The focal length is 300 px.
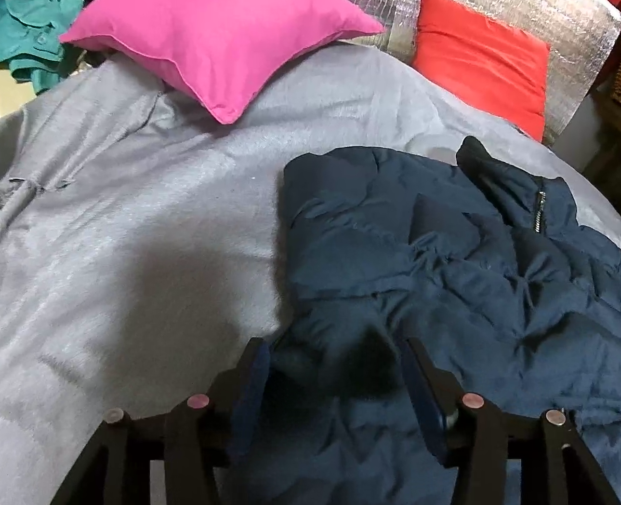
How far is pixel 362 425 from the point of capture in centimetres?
13.6

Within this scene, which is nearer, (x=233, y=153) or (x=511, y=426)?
(x=511, y=426)

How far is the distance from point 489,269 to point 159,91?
0.431 metres

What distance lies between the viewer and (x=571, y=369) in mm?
114

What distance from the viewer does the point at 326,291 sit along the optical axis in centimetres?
15.5

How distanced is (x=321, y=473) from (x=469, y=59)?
2.650 feet

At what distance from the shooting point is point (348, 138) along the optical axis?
0.339 meters

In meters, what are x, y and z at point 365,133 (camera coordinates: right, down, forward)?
(0.068, -0.154, 0.356)

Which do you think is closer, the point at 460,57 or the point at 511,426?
the point at 511,426

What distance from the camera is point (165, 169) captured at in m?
0.246

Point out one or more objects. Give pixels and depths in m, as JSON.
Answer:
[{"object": "grey bed cover", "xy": [116, 227], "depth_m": 0.203}, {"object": "red pillow", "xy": [482, 58], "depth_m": 0.524}, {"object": "pink pillow", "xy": [218, 29], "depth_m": 0.231}, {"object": "navy quilted jacket", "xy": [454, 266], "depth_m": 0.163}]

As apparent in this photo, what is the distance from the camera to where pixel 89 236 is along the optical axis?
192 mm

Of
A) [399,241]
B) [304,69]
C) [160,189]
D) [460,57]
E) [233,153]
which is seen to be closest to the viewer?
[399,241]

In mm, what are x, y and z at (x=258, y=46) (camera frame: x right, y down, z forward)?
(-59, -219, 257)

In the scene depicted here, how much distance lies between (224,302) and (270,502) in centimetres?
12.3

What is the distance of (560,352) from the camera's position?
11.5cm

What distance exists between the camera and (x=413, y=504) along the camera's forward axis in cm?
10.5

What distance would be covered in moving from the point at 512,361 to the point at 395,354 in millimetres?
66
